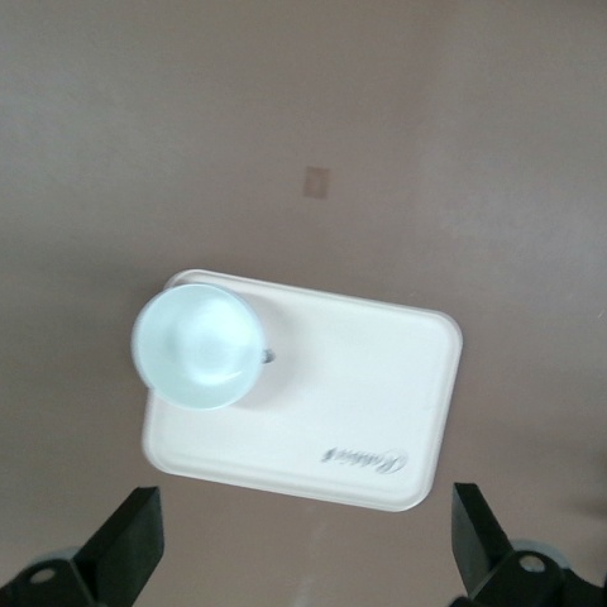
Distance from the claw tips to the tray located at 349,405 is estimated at 356 mm.
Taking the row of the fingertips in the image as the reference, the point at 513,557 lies below it.
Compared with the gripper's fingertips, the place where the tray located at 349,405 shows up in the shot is higher.
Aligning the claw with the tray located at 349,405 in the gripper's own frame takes 19 mm to the right and 70 mm down.
